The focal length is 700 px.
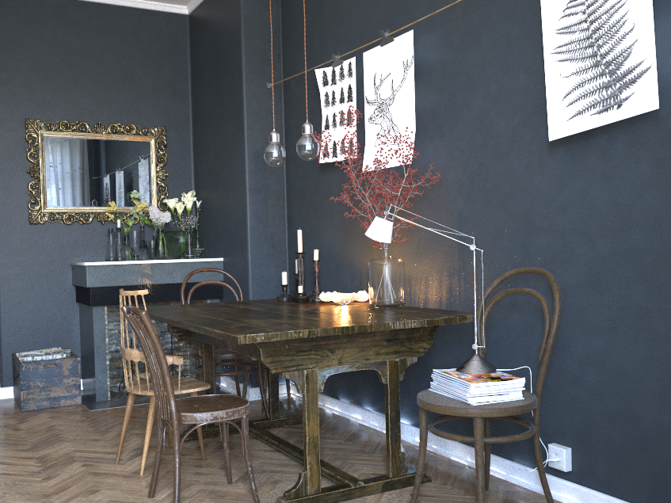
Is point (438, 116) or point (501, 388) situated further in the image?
point (438, 116)

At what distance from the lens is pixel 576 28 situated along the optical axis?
258cm

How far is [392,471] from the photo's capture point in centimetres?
294

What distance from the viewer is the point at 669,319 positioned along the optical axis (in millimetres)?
2382

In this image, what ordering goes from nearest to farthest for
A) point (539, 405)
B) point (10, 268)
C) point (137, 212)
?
1. point (539, 405)
2. point (10, 268)
3. point (137, 212)

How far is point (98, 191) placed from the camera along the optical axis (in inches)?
210

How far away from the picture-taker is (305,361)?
2735mm

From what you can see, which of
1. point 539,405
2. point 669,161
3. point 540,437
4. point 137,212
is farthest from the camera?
point 137,212

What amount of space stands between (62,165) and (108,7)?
4.21 feet

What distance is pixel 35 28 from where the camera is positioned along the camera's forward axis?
514 centimetres

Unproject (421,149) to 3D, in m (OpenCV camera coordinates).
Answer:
(0.43, -0.51, 3.55)

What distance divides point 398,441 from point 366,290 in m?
1.23

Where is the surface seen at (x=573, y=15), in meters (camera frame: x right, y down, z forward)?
(0.86, -0.85, 2.59)

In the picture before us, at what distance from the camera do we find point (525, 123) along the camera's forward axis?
2933 millimetres

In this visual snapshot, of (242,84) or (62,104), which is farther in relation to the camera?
(62,104)

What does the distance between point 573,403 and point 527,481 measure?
430 millimetres

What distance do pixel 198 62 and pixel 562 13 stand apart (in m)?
3.54

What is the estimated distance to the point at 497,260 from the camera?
309 cm

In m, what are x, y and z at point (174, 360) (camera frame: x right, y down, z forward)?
(-0.74, 0.51, 3.22)

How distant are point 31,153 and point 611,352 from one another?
4.23m

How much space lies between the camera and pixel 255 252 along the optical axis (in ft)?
15.7

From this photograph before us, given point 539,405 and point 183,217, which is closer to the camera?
point 539,405

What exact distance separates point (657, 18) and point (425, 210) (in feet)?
4.64
